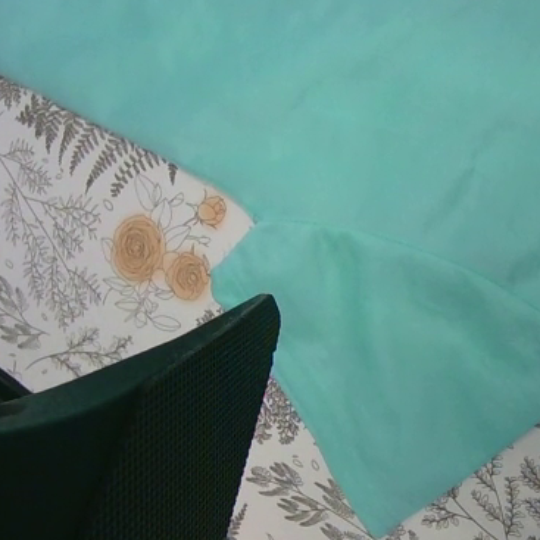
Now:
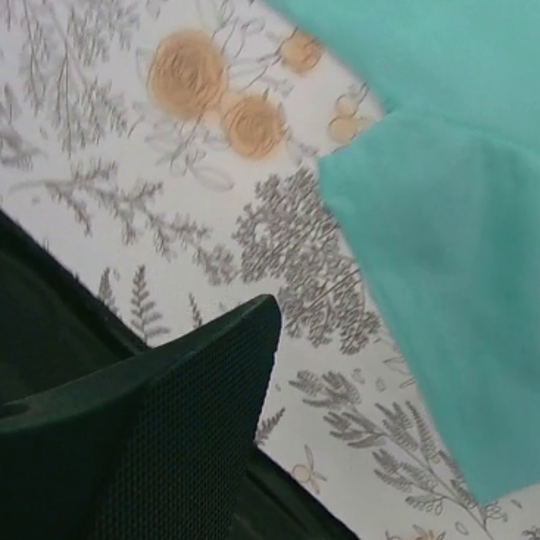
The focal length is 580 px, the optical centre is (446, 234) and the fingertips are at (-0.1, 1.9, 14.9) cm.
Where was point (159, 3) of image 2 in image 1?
[112, 200]
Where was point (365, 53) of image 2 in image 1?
[236, 185]
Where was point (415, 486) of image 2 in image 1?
out of view
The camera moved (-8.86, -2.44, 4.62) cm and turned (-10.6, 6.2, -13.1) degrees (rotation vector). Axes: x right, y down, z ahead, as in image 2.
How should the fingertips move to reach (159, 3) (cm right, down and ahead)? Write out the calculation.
Match in image 1: (112, 200)
Lens distortion: small
With the camera's turn undone = (112, 200) rotated by (10.6, -6.2, 13.1) degrees = (38, -9)
Shift in x = 38 - 159 = -121 px
Pixels from centre = 38 - 446 = -408 px
Depth = (focal length * move right - pixels from centre * move ahead) / shift = (580 * (-8.86) - (-408) * 4.62) / (-121) = (-5138.8 - (-1884.96)) / (-121) = -3253.84 / (-121) = 26.9 cm
Right of the camera ~ -13.5 cm
Down from the camera ~ -10.8 cm
From the fingertips = (right, down, depth) - fingertips = (-13.5, -10.8, 26.9) - (-0.1, 1.9, 14.9) = (-13.4, -12.7, 12.0) cm
Between the fingers? no
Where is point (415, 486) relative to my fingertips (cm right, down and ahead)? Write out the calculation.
Match in image 1: out of view, so can't triangulate
Depth ~ 25.1 cm
Right of the camera = (x - centre x) * depth / focal length = (415 - 446) * 25.1 / 580 = -1.3 cm
Down from the camera = (y - centre y) * depth / focal length = (486 - 234) * 25.1 / 580 = 10.9 cm
From the fingertips = (right, down, depth) - fingertips = (-1.3, 10.9, 25.1) - (-0.1, 1.9, 14.9) = (-1.2, 9.0, 10.2) cm
Between the fingers? no
